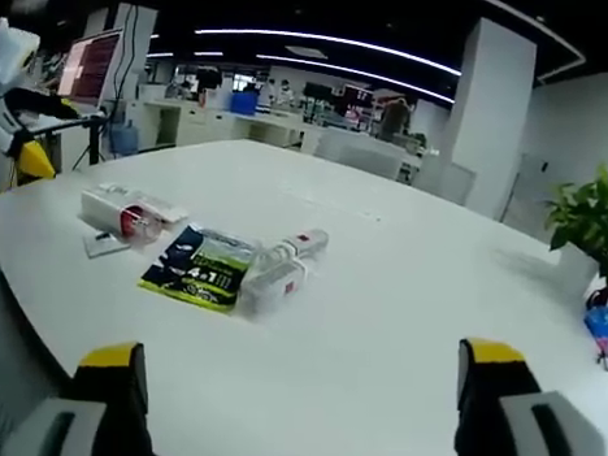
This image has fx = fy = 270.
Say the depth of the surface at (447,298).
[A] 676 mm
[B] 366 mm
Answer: B
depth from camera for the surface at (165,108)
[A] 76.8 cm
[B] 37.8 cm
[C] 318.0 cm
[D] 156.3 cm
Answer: C
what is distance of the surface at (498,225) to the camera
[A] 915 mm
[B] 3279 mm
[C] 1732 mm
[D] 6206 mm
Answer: A
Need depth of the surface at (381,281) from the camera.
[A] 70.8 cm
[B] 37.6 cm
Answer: B
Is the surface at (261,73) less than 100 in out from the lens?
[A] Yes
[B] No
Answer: B
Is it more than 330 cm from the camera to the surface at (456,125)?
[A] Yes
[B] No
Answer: B
